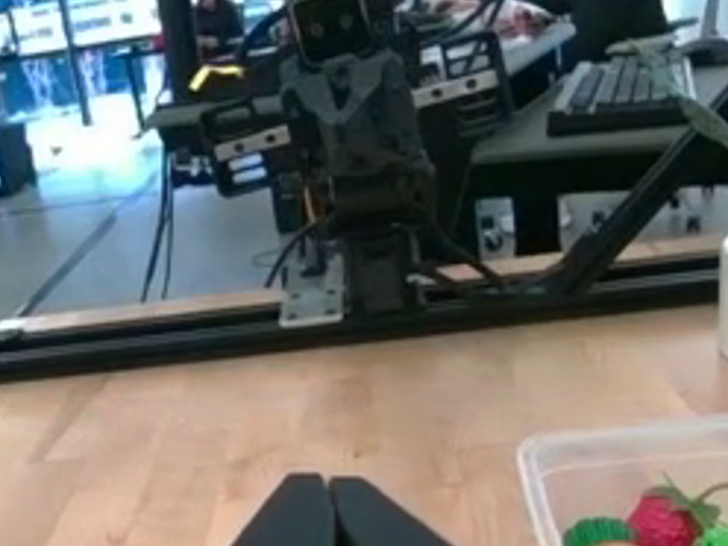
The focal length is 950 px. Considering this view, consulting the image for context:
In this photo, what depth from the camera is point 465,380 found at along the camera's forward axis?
66.5 centimetres

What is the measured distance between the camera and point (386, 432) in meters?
0.601

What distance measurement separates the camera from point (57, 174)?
17.374ft

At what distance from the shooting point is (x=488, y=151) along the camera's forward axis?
112.8 cm

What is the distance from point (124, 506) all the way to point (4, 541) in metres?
0.072

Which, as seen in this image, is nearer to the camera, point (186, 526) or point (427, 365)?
point (186, 526)

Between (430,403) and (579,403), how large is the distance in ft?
0.309

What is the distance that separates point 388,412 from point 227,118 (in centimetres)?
21.6

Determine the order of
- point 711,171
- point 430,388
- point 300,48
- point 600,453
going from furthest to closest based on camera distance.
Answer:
point 711,171 > point 430,388 > point 300,48 > point 600,453

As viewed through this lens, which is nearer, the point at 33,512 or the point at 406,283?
the point at 33,512

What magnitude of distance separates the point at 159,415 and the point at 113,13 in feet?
15.115

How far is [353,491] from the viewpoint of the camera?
0.333 feet

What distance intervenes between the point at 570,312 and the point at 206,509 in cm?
35.1

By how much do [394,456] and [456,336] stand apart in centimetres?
19.6

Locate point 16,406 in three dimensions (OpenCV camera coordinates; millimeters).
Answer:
(-271, 103, 708)

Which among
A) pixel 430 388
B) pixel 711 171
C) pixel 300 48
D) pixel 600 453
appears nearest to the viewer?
pixel 600 453

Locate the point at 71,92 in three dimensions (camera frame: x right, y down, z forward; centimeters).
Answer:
(-156.2, -96.0, 501.6)

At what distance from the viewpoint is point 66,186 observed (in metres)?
5.349

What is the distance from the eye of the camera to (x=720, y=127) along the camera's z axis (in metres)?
0.638

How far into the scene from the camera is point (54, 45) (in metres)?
4.959

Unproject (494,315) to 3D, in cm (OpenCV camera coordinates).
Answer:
(9.9, 3.5, 75.7)

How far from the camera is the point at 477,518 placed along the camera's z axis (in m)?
0.494

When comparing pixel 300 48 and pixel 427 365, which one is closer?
pixel 300 48
